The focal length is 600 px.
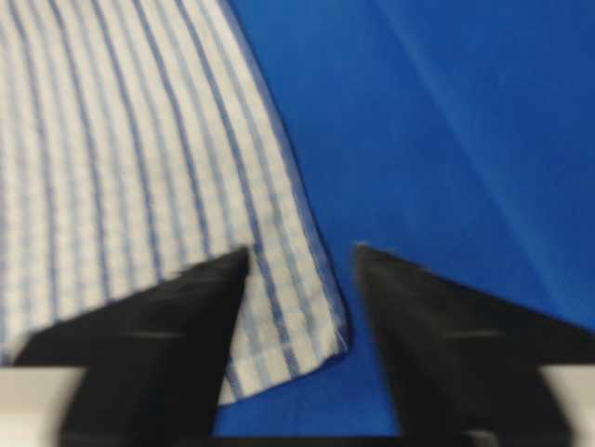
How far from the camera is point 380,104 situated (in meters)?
0.354

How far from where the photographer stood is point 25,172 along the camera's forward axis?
0.345 metres

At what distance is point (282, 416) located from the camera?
0.272 m

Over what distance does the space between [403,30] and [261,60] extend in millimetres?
92

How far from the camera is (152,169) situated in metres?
0.339

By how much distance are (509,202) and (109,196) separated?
21.2 cm

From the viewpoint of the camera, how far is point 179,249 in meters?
0.313

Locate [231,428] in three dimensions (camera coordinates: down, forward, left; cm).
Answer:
(8.8, 27.2, 2.8)

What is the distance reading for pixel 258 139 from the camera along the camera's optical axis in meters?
0.344

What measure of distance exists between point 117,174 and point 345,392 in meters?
0.171

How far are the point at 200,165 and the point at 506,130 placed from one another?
0.170 metres

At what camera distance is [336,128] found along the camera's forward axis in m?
0.348

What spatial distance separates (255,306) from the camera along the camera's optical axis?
29.6 centimetres

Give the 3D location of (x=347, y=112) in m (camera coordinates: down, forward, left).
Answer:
(-0.070, 0.354, -0.031)

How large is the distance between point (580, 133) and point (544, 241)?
0.236ft

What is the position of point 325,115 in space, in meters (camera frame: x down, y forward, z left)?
(-0.068, 0.354, -0.019)

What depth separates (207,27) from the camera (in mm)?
398

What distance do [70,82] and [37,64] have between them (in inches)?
1.23
